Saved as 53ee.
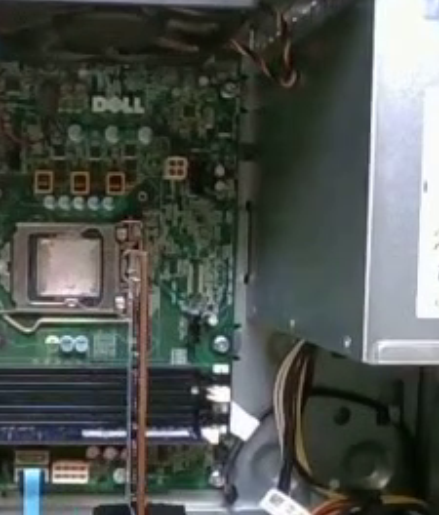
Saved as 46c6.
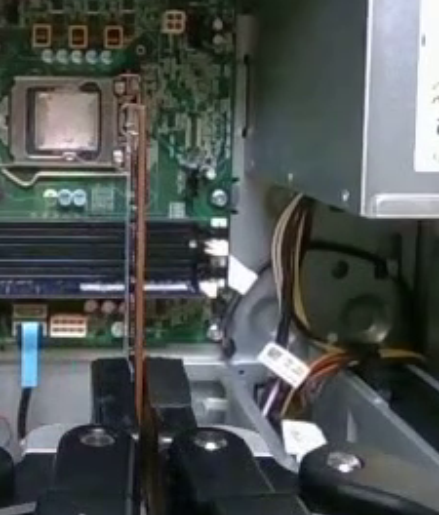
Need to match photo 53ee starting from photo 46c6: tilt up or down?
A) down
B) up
B)

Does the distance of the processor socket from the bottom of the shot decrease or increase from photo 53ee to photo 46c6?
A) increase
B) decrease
A)

